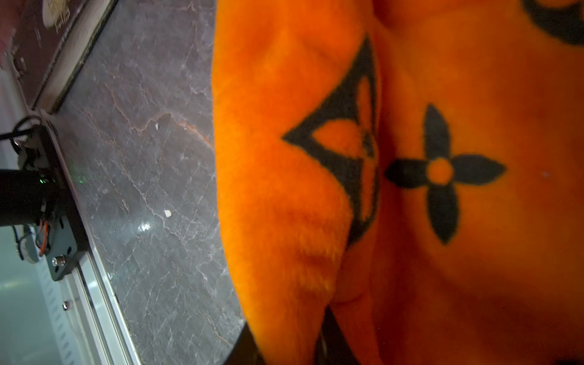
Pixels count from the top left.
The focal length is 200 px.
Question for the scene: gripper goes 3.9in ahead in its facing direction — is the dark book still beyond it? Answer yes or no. Yes
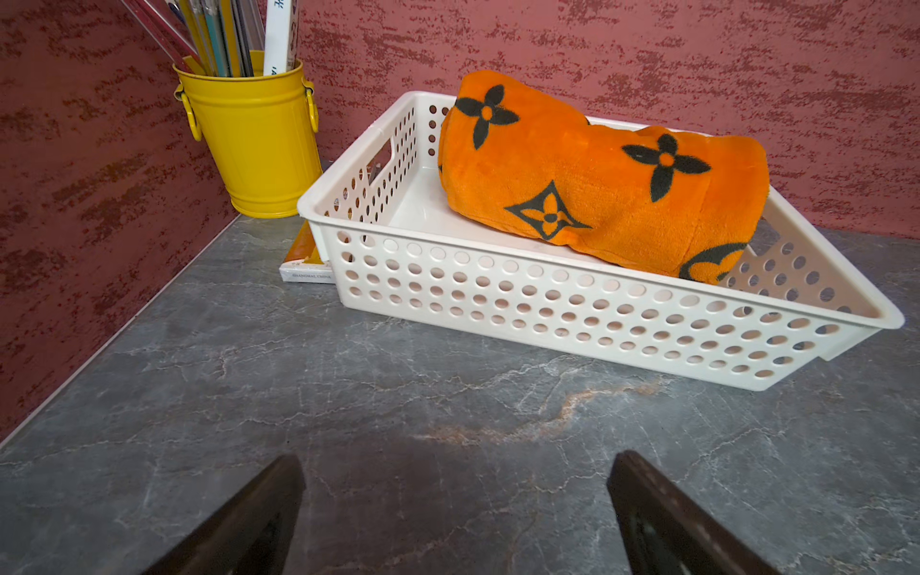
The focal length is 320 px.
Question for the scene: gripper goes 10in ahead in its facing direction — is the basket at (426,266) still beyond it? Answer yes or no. No
